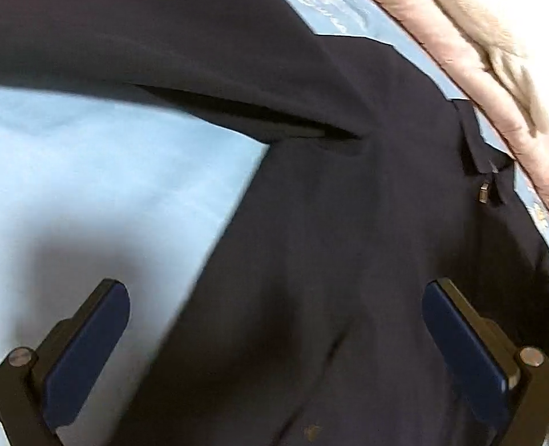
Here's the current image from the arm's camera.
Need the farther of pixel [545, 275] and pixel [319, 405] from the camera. pixel [545, 275]
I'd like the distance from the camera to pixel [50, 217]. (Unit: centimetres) 15.2 centimeters
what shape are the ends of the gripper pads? The ends of the pads are rounded.
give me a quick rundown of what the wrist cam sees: A dark garment with a collar and sleeve is spread out on a light blue cloth surface. Two gripper fingers with blue pads come in from the lower left and right corners. Some pink and cream fabric is at the top right.
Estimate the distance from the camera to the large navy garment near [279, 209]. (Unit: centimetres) 21.5 centimeters
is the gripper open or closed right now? open
